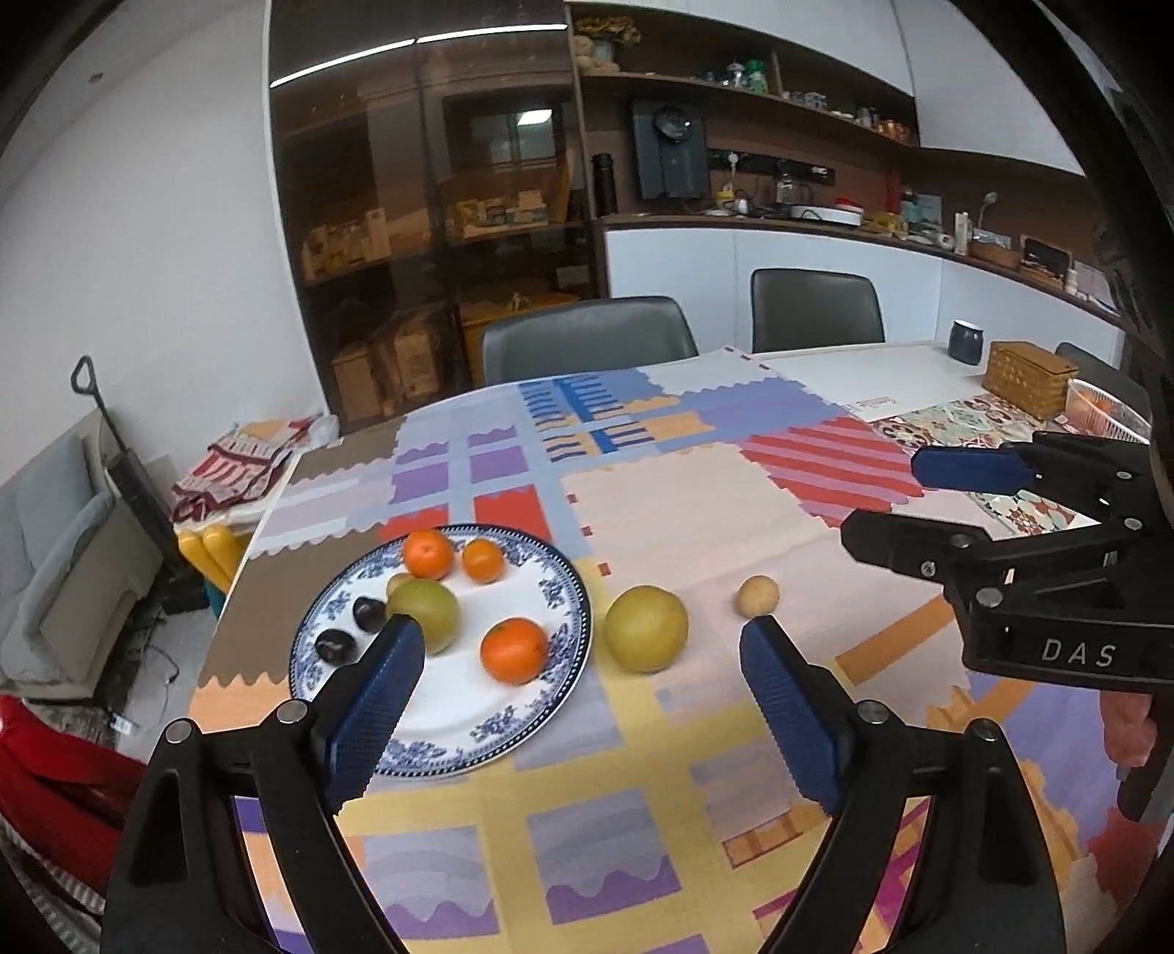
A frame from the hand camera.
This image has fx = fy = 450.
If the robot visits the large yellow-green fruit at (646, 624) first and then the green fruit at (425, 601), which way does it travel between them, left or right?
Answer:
left
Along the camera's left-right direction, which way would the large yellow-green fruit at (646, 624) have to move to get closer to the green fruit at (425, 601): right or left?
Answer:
left
